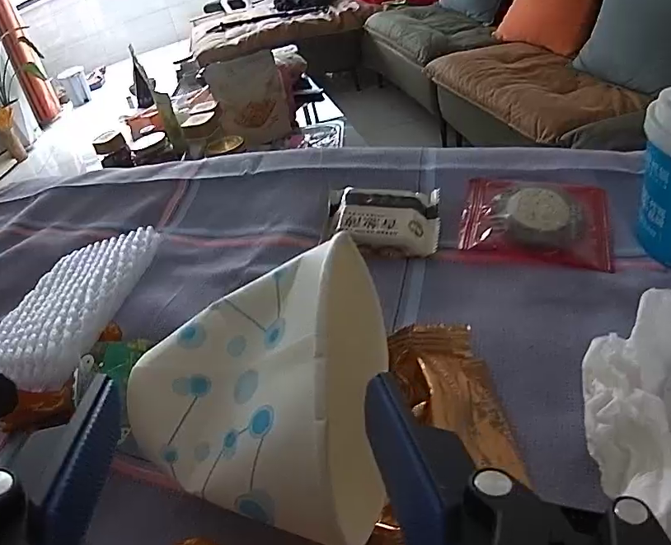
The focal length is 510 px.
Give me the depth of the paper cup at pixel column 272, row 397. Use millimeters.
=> ~136 millimeters
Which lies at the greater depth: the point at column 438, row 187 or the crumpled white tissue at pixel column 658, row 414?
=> The point at column 438, row 187
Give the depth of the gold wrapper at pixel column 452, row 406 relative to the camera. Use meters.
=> ~0.159 meters
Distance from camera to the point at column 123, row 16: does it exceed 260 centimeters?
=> Yes
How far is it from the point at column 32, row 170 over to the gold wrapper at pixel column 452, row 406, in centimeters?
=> ~315.3 centimeters
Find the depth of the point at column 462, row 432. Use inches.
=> ~6.1 inches
